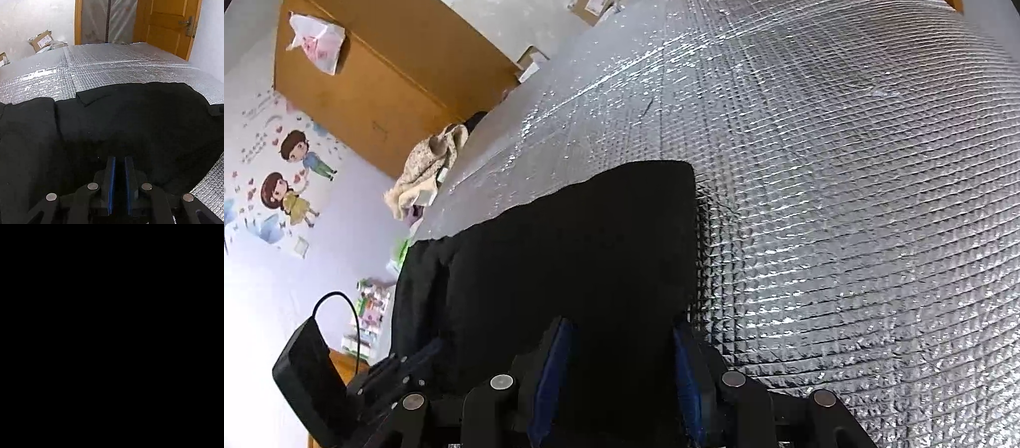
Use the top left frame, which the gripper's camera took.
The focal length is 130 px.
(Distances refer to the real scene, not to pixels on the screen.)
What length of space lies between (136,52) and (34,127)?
475 millimetres

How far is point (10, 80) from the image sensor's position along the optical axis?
0.288 metres

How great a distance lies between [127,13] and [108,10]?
0.265 meters

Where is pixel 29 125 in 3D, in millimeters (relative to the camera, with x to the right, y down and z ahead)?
(-93, 13, 130)

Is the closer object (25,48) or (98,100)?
(98,100)

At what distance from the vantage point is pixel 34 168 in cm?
9.3

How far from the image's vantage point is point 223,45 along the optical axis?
0.660 m

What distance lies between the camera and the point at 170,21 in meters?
0.959

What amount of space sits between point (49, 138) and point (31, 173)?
3.9 centimetres

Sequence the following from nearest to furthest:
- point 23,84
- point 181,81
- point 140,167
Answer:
point 140,167 < point 23,84 < point 181,81

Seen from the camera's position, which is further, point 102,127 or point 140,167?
point 102,127

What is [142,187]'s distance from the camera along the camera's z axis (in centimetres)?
6.9

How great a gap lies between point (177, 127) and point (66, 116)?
0.132m

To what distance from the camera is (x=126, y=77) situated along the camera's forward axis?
28.9 cm

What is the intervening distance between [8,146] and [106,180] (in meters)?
0.105

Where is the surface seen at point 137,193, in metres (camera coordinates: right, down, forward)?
(0.014, 0.047, 0.067)

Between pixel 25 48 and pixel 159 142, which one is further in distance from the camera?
pixel 25 48

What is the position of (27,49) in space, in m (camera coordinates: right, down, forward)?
(-0.882, -0.667, 1.095)

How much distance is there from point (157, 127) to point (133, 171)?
73 mm

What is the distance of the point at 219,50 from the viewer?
0.705 meters

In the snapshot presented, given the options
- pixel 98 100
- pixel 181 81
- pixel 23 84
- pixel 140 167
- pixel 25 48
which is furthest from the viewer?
pixel 25 48

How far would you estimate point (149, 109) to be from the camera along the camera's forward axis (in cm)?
15.9

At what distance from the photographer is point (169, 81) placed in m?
0.295
